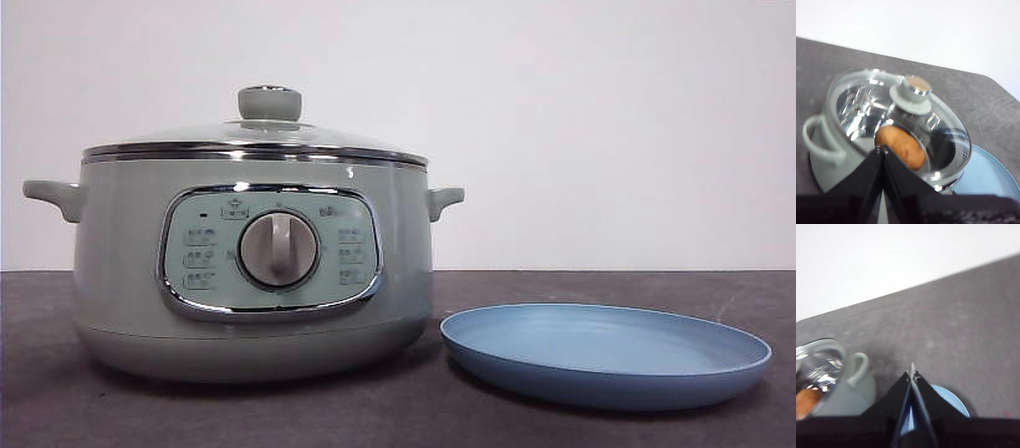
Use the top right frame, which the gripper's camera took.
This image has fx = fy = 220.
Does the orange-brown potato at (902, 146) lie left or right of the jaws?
Right
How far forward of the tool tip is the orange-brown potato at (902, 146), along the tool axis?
0.189 metres
